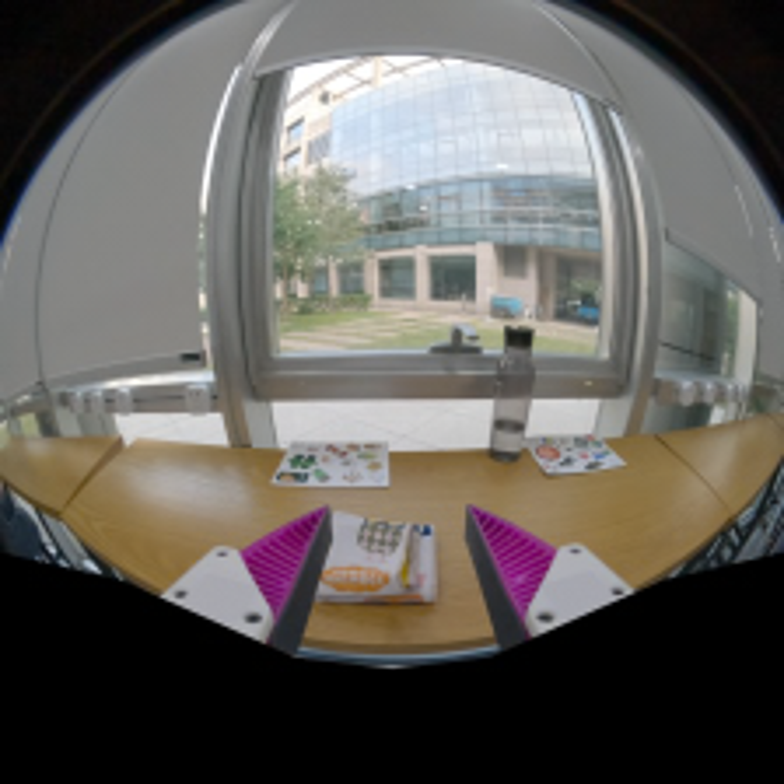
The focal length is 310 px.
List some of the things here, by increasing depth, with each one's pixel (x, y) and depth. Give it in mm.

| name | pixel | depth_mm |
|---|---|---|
| white snack package | [369, 561] | 302 |
| clear water bottle | [516, 379] | 507 |
| white sticker sheet | [558, 456] | 549 |
| white sticker sheet | [309, 463] | 561 |

